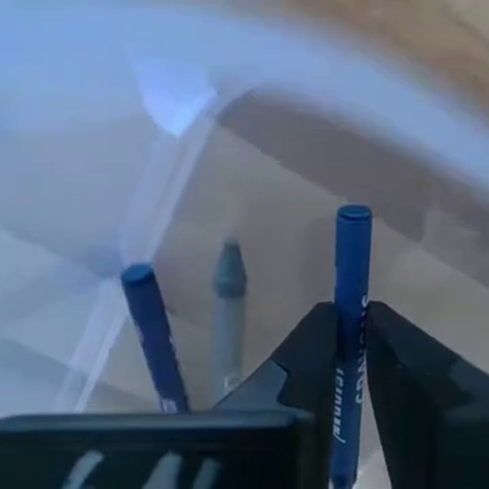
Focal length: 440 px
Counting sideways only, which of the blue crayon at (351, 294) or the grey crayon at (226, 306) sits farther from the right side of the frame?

the grey crayon

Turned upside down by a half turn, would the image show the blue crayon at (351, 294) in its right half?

no

